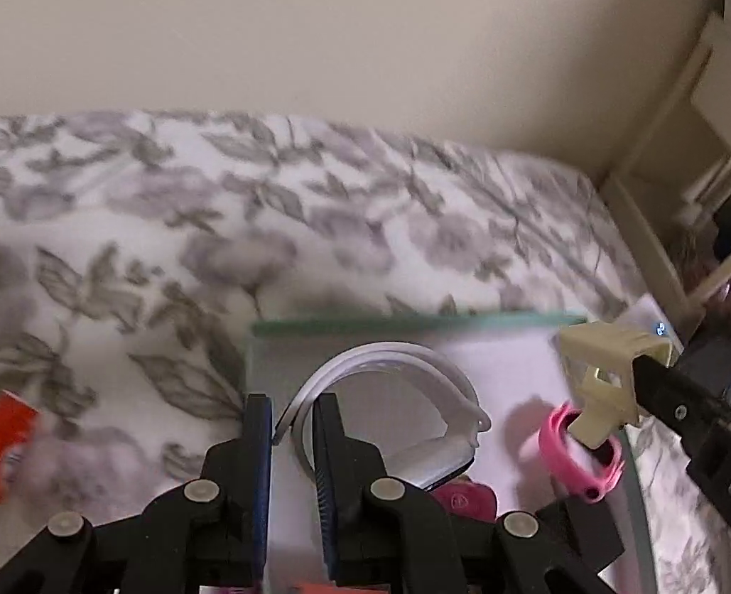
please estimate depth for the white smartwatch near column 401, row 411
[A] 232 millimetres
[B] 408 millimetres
[A] 232 millimetres
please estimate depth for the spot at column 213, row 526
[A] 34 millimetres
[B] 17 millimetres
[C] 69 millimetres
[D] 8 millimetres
[C] 69 millimetres
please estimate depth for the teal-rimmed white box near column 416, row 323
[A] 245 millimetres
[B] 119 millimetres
[A] 245 millimetres
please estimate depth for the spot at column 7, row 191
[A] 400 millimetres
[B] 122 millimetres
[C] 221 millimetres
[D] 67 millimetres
[C] 221 millimetres
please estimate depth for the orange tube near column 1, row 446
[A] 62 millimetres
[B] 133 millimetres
[B] 133 millimetres
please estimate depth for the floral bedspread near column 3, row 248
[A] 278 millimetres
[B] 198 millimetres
[B] 198 millimetres
